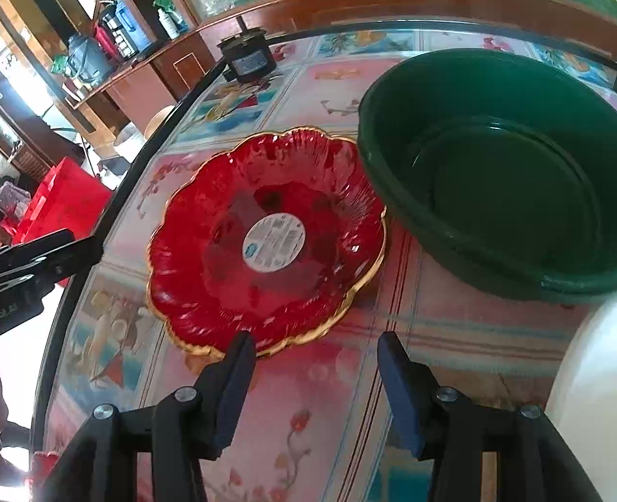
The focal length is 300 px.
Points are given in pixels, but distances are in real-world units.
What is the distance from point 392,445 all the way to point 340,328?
0.068 metres

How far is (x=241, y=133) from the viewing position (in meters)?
0.275

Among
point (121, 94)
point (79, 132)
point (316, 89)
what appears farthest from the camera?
point (79, 132)

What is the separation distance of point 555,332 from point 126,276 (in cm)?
31.9

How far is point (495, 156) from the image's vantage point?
0.564 ft

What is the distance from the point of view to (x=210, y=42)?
982 millimetres

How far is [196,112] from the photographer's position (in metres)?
0.342

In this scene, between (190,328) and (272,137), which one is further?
(272,137)

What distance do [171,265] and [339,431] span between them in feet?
0.476

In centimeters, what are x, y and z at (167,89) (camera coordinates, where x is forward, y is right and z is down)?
(107.3, -63.4, -72.4)

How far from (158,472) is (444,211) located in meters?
0.182

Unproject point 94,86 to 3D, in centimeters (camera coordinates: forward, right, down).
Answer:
(109.9, -116.6, -90.1)

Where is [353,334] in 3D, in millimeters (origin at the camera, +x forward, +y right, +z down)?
(150, 24, 44)

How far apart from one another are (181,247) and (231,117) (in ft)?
0.591

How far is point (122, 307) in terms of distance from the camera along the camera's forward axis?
21.5 cm

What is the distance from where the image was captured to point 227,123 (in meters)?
0.295

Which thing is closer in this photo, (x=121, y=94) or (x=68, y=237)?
(x=68, y=237)

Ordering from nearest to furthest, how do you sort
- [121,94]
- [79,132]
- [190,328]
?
[190,328] < [121,94] < [79,132]

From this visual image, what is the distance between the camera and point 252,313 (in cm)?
16.6

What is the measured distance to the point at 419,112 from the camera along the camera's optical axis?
178 millimetres

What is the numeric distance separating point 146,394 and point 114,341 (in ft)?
0.209

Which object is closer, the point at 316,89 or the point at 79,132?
the point at 316,89

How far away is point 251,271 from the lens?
188 mm
